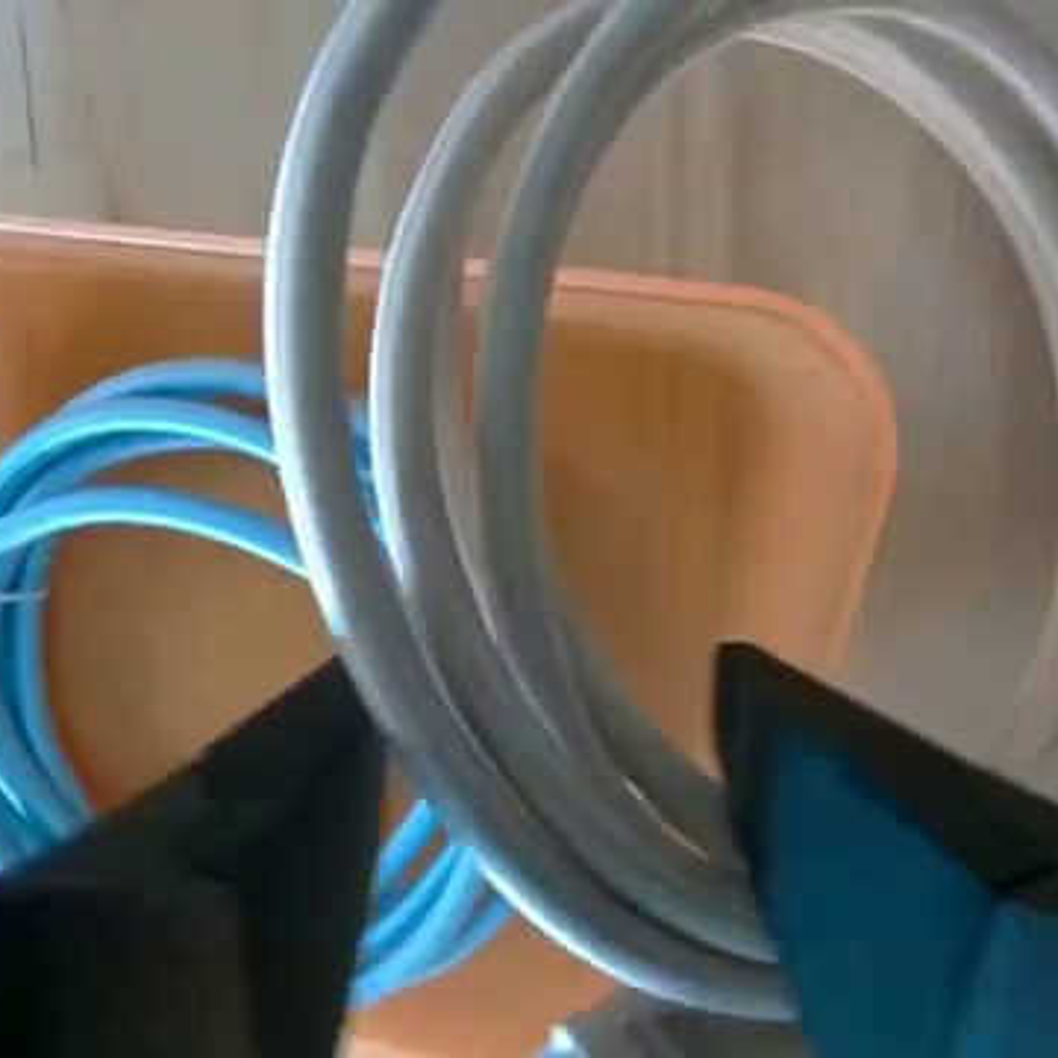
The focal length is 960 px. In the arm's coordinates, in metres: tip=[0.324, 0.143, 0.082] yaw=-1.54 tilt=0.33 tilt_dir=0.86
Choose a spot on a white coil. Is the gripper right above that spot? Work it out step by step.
White coil: pixel (518, 839)
Going straight down, the gripper lands at: (569, 705)
Error right in the image ≈ -0.002 m
Error up in the image ≈ -0.008 m
Image right, in the arm's axes = (cos(yaw), sin(yaw)) = (cos(-1.54), sin(-1.54)) = (0.031, -1.000)
Image up, in the arm's axes = (-sin(yaw), cos(yaw)) = (1.000, 0.031)
Move = error right · image right + error up · image up = -0.002 · (0.031, -1.000) + (-0.008) · (1.000, 0.031) = (-0.008, 0.002) m
Goal = tip + move = (0.324, 0.143) + (-0.008, 0.002) = (0.316, 0.145) m
Length of the move = √((-0.008)² + 0.002²) = 0.008 m
Lined up (within 0.02 m)? 0.008 < 0.02, so yes
